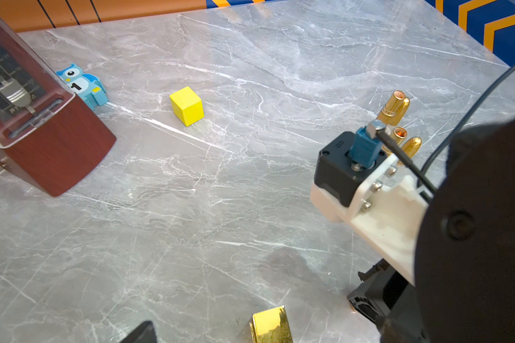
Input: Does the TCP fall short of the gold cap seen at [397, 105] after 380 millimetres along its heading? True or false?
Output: False
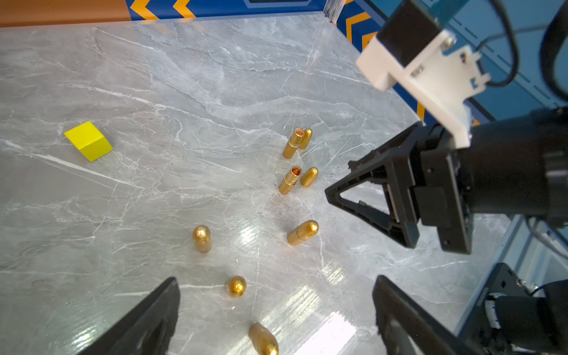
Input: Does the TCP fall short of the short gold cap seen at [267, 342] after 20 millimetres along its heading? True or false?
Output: True
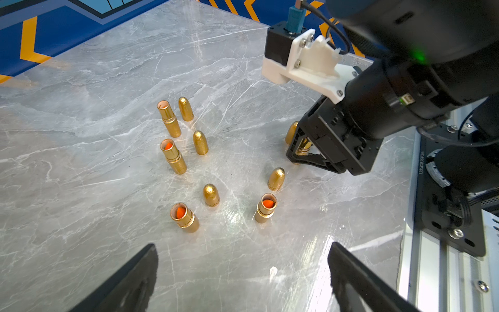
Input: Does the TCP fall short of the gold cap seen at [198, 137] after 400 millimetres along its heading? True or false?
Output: False
